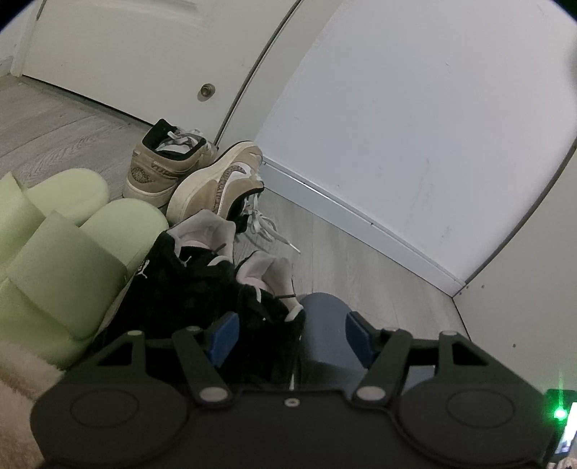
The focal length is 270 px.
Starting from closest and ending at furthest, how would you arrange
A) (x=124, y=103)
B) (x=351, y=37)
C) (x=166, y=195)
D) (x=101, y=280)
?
(x=101, y=280)
(x=166, y=195)
(x=351, y=37)
(x=124, y=103)

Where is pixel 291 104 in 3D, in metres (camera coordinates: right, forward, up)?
(-0.006, 0.475, 0.286)

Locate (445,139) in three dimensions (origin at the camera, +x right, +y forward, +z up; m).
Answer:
(0.332, 0.484, 0.241)

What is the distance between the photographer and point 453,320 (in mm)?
623

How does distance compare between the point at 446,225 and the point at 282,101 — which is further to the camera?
the point at 446,225

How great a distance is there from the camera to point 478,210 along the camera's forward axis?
1.870ft

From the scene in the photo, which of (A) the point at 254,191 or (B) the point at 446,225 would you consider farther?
(B) the point at 446,225

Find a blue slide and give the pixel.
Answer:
(325, 336)

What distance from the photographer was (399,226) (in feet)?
2.024

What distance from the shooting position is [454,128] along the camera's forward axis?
0.468 meters

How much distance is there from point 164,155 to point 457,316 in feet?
2.594

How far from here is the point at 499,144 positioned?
466mm

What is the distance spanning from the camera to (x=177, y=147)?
345 mm

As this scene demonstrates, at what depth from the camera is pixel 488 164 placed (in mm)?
499

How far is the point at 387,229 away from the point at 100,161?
0.626 meters

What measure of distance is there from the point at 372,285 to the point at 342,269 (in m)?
0.078

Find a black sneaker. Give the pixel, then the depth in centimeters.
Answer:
(202, 285), 20.0 centimeters

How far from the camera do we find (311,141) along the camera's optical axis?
51.9cm

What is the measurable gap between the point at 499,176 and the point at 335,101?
0.451 metres
